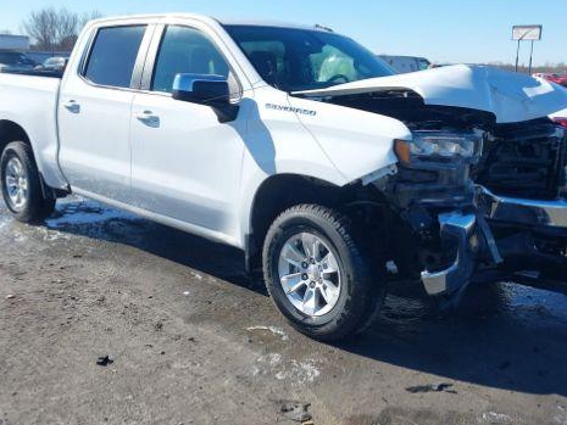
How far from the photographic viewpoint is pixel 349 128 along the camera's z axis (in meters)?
3.72

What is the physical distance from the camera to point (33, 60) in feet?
119

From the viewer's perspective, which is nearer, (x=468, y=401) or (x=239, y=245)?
(x=468, y=401)

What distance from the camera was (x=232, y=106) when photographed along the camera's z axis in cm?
437

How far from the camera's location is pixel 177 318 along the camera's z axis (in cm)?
454

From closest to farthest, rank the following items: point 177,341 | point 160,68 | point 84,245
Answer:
1. point 177,341
2. point 160,68
3. point 84,245

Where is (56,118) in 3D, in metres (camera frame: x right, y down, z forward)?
(-2.05, -0.85, 5.99)

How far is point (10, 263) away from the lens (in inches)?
223

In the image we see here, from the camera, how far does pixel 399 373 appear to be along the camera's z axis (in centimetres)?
380

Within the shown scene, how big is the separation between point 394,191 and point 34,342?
94.4 inches

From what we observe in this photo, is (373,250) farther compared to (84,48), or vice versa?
(84,48)

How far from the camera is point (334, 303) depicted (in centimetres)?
400

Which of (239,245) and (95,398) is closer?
(95,398)

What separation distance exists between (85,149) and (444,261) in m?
3.39

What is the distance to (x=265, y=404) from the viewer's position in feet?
11.3

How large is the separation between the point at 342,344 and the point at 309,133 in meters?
1.33

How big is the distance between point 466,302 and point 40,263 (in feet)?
11.6

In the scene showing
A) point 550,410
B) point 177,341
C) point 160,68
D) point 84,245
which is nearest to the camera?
point 550,410

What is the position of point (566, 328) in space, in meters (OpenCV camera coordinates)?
(1.94, 0.79, 4.46)

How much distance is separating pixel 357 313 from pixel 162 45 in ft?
8.72

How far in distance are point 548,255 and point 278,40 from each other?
247 cm

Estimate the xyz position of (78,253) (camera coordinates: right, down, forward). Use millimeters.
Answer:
(-1835, 370, 5960)

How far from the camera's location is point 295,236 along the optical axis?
413 cm
